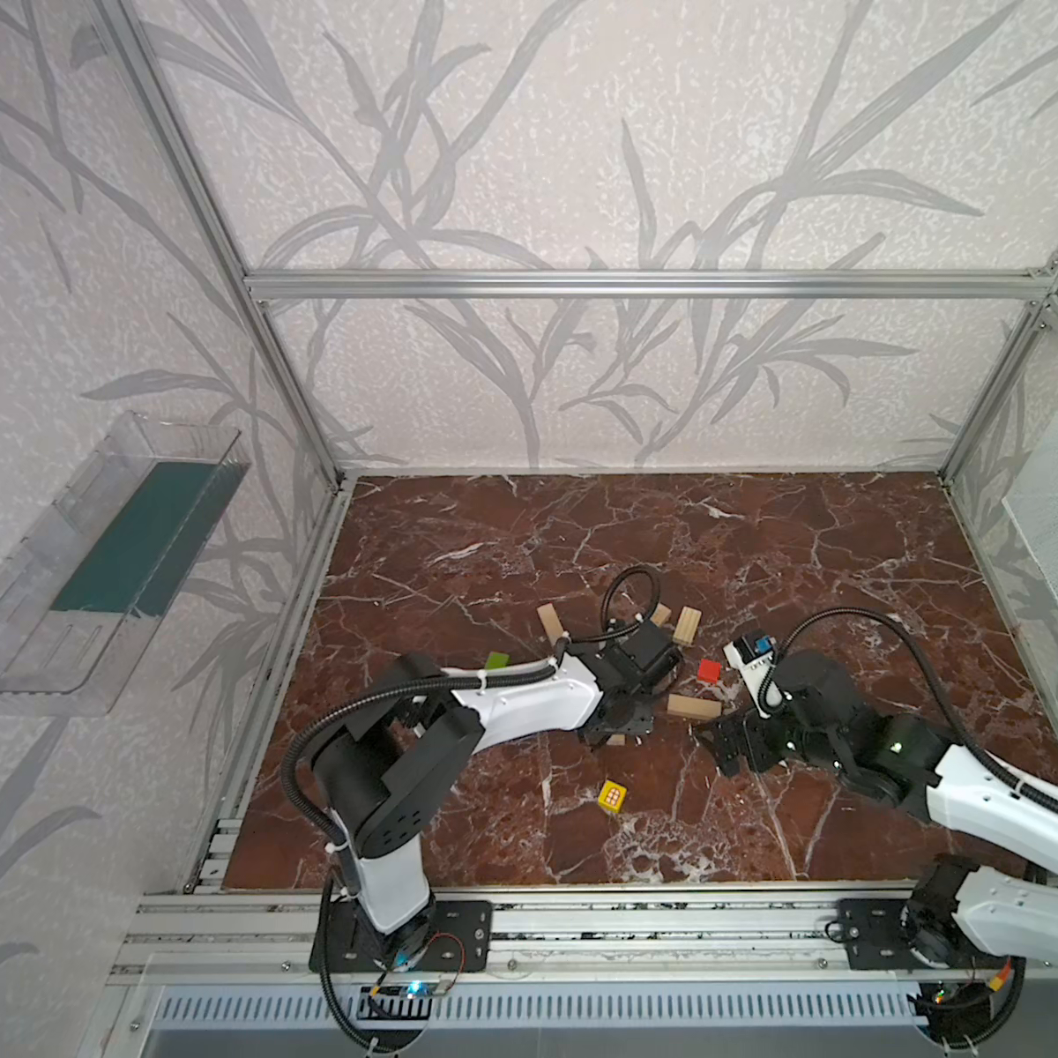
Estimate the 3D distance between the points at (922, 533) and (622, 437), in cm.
56.8
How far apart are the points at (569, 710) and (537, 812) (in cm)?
30.3
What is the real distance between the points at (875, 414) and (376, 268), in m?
0.885
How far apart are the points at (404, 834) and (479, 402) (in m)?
0.816
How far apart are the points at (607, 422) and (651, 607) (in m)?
0.526
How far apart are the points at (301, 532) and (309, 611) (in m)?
0.194
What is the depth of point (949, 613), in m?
1.047
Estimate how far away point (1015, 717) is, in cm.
93.5
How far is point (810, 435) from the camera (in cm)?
123.7
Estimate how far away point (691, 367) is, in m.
1.115
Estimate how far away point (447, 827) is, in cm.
83.5
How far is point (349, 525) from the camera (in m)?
1.169
